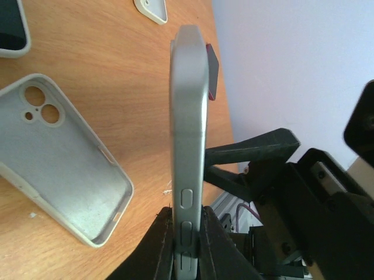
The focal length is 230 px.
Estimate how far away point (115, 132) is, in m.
0.258
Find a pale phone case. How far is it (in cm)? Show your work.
Pixel: (59, 170)
Endpoints: (21, 191), (95, 133)
Size in pixels = sqrt((95 - 21)**2 + (191 - 133)**2) = 94 px
True size ~ 7.9 cm
Depth = focal length * true size / size in pixels = 230 * 7.9 / 94 = 19.3 cm
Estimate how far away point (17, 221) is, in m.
0.161
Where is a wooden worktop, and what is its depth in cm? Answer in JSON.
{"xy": [123, 70], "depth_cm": 28.2}
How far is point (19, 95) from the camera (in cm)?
17.2
